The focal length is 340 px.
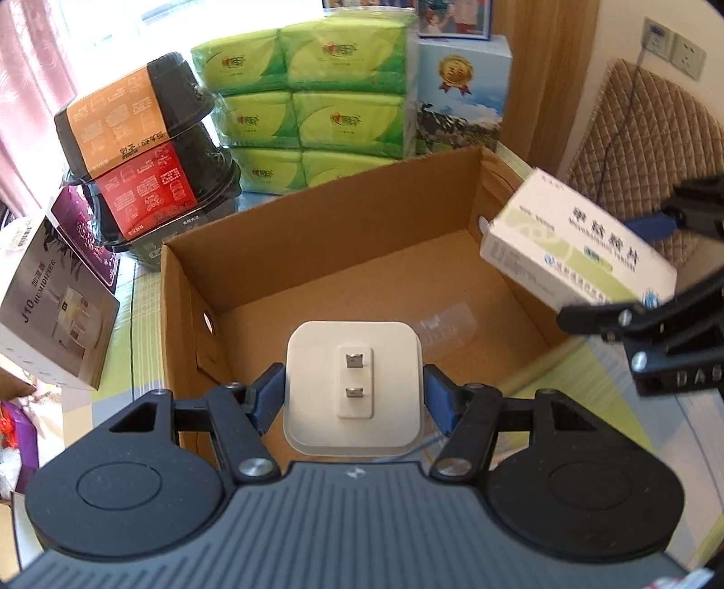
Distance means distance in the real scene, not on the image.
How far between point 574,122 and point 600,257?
90.5 centimetres

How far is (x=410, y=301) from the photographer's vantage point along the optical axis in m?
0.366

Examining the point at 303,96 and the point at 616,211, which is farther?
the point at 616,211

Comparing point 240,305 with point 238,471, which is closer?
point 238,471

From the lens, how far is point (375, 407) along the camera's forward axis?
130 mm

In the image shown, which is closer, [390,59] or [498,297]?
[390,59]

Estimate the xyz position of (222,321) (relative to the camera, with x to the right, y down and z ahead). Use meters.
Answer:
(-0.153, 0.037, 0.365)

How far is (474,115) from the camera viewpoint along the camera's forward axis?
15.91 inches

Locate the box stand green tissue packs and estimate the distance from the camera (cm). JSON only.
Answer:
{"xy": [308, 100], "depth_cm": 33.6}

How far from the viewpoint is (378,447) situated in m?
0.125

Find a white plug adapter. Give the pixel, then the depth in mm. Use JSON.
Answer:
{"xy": [354, 385], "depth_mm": 132}

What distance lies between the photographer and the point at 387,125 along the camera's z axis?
0.338 meters

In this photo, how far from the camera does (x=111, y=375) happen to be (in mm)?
331

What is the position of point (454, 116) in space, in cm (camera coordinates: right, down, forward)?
(13.8, -24.1, 41.6)

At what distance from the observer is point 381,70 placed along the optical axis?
0.937ft

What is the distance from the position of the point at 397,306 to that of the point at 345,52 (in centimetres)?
27.3

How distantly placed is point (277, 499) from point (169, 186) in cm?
37.0

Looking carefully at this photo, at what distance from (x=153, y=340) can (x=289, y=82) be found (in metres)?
0.343

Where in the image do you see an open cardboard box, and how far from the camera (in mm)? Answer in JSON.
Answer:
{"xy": [362, 213], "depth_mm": 333}

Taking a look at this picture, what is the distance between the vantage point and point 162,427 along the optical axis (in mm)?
68

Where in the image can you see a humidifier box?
[50, 308]
